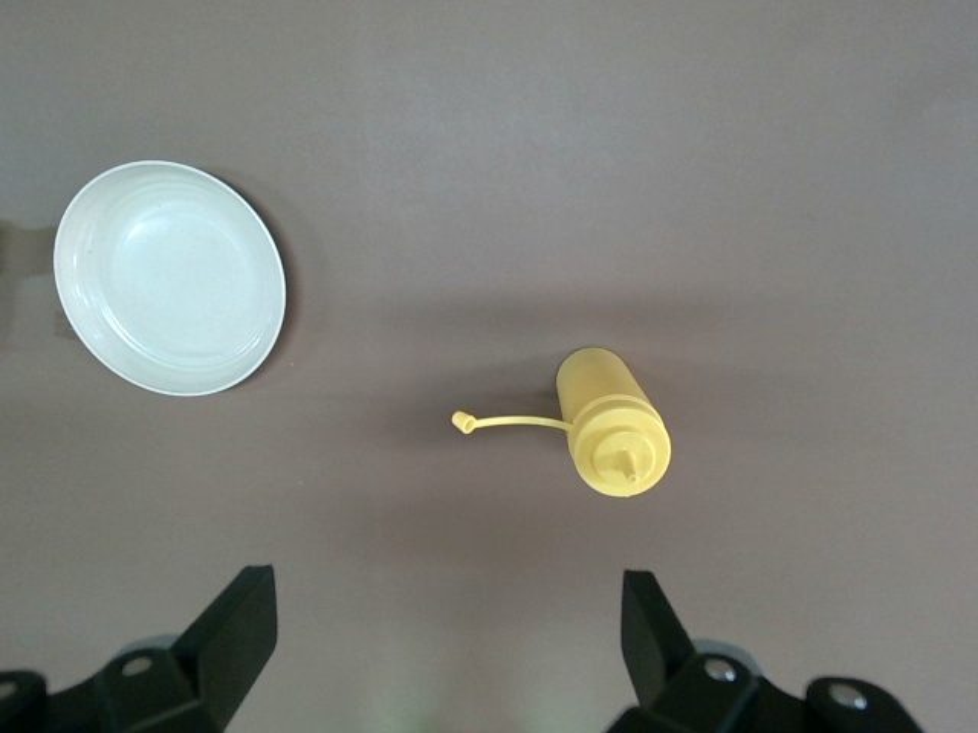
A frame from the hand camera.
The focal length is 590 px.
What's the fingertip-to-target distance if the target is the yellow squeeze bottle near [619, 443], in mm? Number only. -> 192
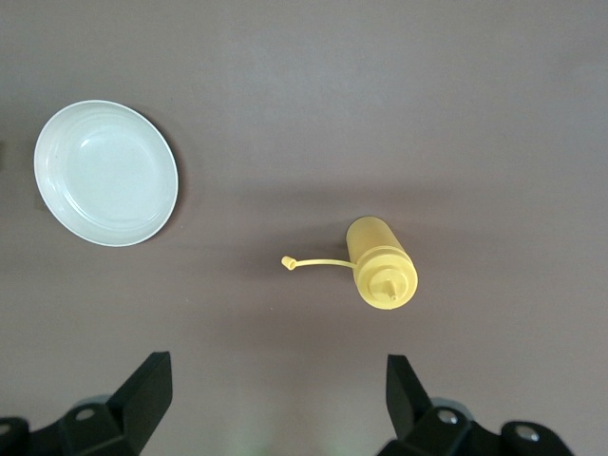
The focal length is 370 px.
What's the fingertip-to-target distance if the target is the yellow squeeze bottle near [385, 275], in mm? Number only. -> 197
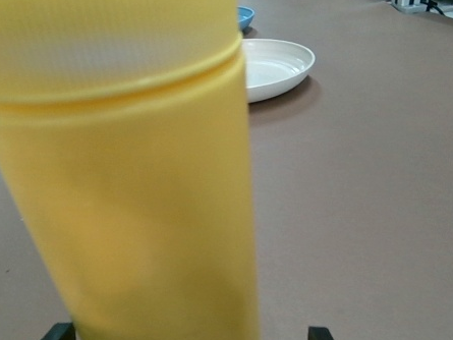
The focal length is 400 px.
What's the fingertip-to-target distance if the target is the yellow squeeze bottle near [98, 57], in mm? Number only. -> 127
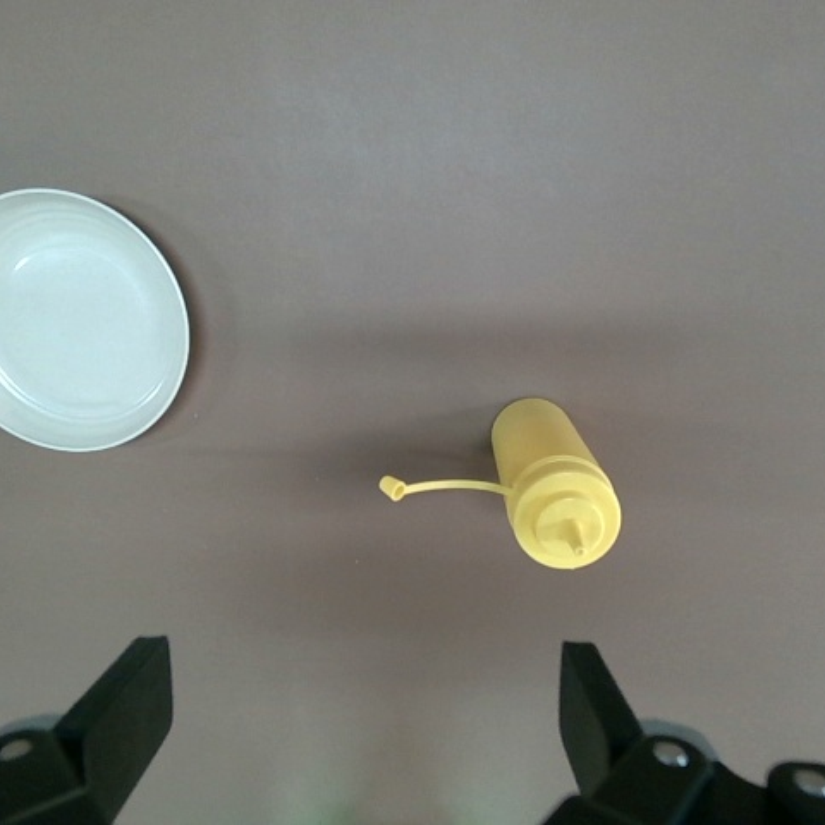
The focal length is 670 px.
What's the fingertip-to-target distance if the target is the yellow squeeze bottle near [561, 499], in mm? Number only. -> 202
